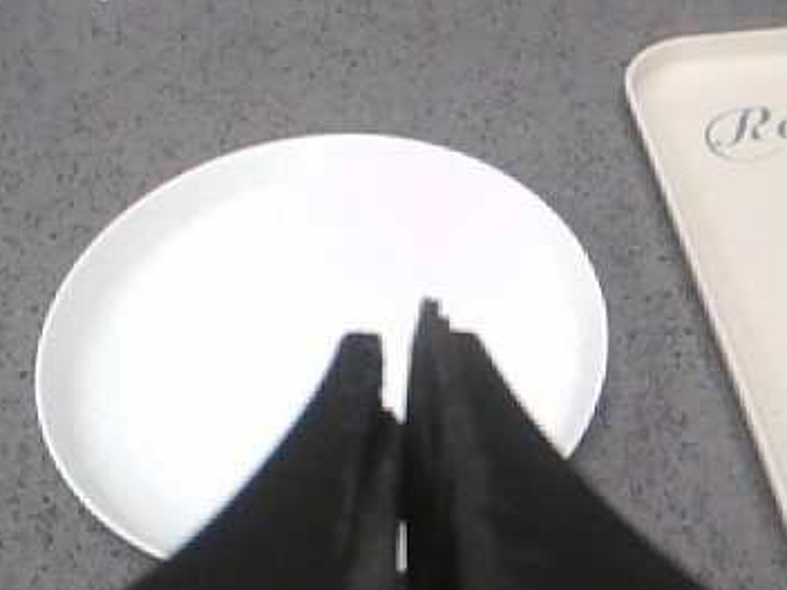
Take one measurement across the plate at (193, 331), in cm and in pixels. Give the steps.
Real size ≈ 18.7 cm
Edge pixels: (37, 396), (584, 253)
Apparent size = sqrt((584 - 37)^2 + (396 - 253)^2) = 565 px
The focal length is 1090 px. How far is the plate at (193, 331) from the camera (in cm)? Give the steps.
Depth = focal length * real size / apparent size = 1090 * 18.7 / 565 = 36.1 cm
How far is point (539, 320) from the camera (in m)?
0.38
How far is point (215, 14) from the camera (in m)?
0.54
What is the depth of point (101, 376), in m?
0.37
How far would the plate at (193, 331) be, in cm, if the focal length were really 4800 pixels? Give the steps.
Depth = focal length * real size / apparent size = 4800 * 18.7 / 565 = 158.9 cm
